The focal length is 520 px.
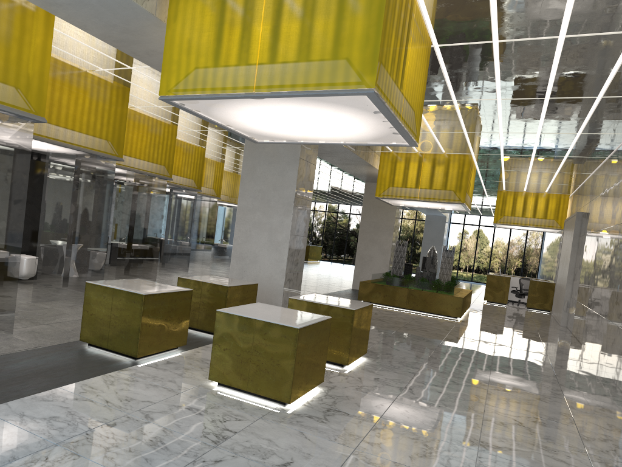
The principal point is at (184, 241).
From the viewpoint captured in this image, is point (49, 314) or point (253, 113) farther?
point (49, 314)

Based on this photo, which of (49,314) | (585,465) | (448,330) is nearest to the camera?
(585,465)

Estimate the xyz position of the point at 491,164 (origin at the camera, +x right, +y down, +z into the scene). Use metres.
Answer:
(11.67, -2.93, 19.75)

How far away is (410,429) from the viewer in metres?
6.89

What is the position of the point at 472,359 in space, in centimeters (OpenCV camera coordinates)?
(667, 273, 1204)

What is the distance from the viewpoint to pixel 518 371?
1125 cm

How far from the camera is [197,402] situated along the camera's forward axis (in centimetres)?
695

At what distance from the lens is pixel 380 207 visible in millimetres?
25461

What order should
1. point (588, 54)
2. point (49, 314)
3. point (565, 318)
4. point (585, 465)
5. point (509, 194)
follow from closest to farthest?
point (585, 465) → point (588, 54) → point (49, 314) → point (565, 318) → point (509, 194)

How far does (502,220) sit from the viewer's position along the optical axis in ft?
88.5

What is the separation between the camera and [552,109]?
1178cm

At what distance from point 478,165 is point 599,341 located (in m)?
8.88

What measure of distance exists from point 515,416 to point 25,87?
9489 millimetres

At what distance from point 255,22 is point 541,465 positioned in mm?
6493

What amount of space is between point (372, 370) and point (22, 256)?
394 inches

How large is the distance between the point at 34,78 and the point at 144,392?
5632 mm

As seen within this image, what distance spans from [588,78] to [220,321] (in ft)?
27.5

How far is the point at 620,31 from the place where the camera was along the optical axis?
25.1 feet

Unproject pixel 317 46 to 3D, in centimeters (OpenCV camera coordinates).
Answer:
(164, -239, 635)

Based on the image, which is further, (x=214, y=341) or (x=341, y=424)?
(x=214, y=341)

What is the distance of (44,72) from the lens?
9.16 meters

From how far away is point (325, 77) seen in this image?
20.6ft

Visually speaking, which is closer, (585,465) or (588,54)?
(585,465)
